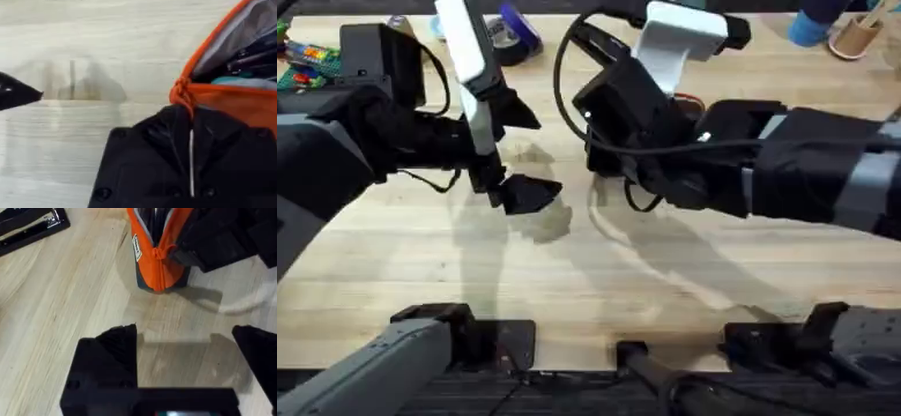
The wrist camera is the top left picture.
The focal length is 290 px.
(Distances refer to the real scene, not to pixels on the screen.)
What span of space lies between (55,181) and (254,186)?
0.281 m

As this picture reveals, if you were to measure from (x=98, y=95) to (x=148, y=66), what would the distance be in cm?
6.5

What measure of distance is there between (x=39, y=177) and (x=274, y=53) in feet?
0.938

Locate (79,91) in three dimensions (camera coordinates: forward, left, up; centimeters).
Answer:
(34.6, 6.4, 1.4)

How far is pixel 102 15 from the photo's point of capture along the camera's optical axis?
34.1 cm

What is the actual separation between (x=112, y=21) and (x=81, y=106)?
101mm

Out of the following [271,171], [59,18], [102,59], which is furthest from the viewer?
[59,18]

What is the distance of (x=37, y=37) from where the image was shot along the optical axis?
37.6 cm

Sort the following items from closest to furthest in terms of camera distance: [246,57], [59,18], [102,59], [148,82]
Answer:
[246,57] < [148,82] < [102,59] < [59,18]

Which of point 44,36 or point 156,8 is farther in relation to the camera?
point 44,36

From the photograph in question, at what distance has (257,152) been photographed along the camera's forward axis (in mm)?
123

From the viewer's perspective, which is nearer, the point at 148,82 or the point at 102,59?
the point at 148,82

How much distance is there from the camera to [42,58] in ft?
1.217

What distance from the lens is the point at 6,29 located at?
39.7 centimetres

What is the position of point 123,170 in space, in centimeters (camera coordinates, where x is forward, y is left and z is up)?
(12.5, 0.5, -2.7)

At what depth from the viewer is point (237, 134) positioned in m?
0.135

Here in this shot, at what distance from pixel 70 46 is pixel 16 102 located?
0.157 m

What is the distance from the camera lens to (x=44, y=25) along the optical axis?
0.373 meters

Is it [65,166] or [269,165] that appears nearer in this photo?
[269,165]

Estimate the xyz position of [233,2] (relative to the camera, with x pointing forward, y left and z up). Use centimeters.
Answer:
(27.9, -9.4, 10.2)

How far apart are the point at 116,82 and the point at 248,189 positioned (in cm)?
23.5

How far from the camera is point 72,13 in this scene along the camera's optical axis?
0.358m

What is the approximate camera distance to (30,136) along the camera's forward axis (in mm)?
369
